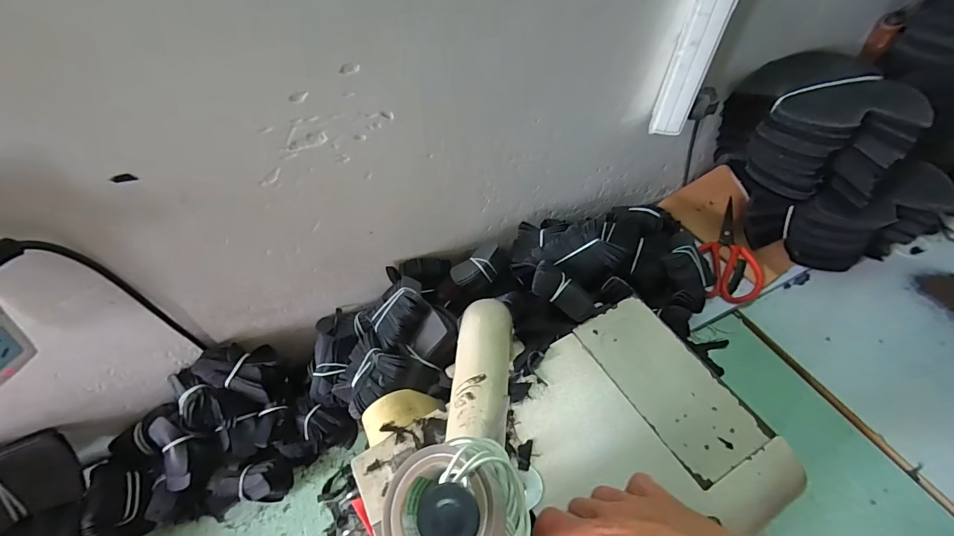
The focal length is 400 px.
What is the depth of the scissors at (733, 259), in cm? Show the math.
Edges: (728, 198), (747, 303)
True size across the line of sight ~ 16.8 cm
Size in pixels = sqrt((747 - 728)**2 + (303 - 198)**2) = 107 px
Depth = focal length * true size / size in pixels = 400 * 16.8 / 107 = 62.8 cm
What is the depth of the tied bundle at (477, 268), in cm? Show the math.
Edges: (453, 282), (499, 247)
True size across the line of sight ~ 7.5 cm
Size in pixels = sqrt((499 - 453)**2 + (282 - 247)**2) = 58 px
Depth = focal length * true size / size in pixels = 400 * 7.5 / 58 = 51.7 cm
